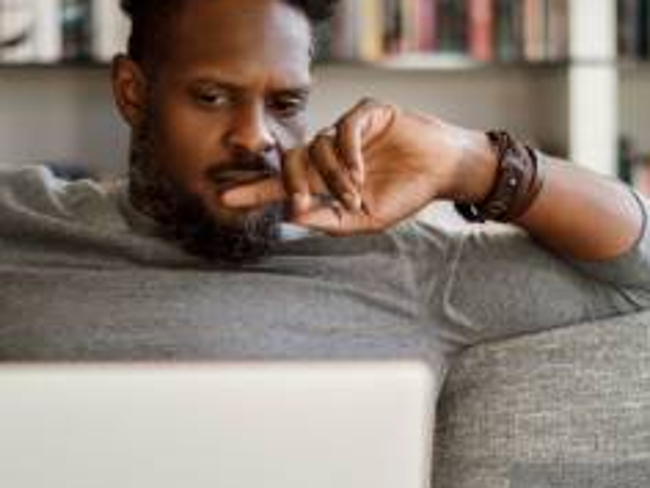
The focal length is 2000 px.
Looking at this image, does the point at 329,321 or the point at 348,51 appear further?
the point at 348,51

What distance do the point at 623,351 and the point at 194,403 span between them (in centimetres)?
80

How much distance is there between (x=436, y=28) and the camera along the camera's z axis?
3867 millimetres

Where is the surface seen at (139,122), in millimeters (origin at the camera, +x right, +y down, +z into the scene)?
(-194, -126, 2108)

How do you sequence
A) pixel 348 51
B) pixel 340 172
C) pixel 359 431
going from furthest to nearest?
pixel 348 51 > pixel 340 172 > pixel 359 431

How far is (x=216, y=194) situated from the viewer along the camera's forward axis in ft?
6.39

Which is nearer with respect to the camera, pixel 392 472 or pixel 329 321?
pixel 392 472

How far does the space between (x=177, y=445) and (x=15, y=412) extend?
9 cm

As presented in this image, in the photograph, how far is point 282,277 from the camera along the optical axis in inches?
74.3

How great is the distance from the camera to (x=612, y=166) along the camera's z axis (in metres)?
3.88

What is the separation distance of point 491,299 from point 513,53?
2024 millimetres

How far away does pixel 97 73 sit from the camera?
157 inches

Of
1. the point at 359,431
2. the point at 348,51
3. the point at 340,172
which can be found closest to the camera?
the point at 359,431

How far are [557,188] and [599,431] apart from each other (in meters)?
0.23

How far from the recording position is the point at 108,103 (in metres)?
3.99

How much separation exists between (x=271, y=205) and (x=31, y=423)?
786mm

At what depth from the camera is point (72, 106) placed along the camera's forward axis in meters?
4.00

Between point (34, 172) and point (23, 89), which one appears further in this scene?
point (23, 89)

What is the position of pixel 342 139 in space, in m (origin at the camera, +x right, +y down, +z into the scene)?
(0.02, -0.09, 1.80)

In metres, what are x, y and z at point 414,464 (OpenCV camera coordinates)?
(0.05, 0.13, 1.15)

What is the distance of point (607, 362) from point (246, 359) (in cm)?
33

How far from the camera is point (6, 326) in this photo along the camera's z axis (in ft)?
6.01

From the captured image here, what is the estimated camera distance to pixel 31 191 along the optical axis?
1.99 m
